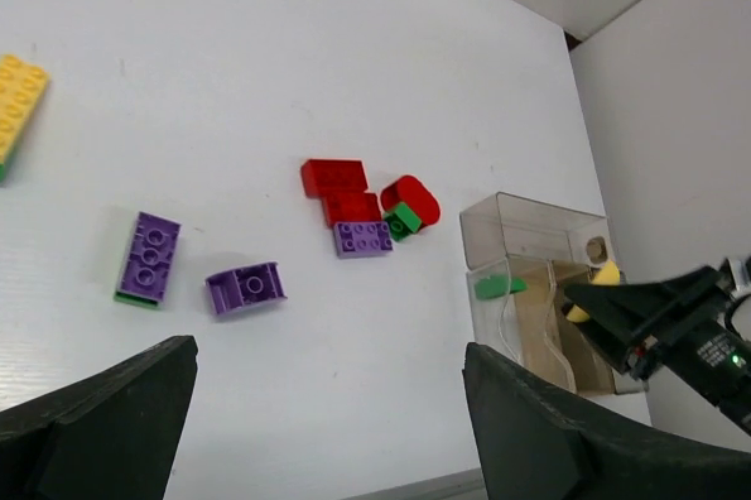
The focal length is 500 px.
[request] If the image were flipped top-to-bottom, would the purple brick @ (143, 282) lie to the right or left of the green lego @ (404, 222)?
[reply] left
[request] Once the image is turned upside down by a half-turn rotation, is the green lego @ (404, 222) on the right or left of the purple brick @ (143, 282)?
[reply] left
[request] To get the purple lego @ (244, 288) closer to the gripper, should someone slide it left or right in the camera image?
[reply] right
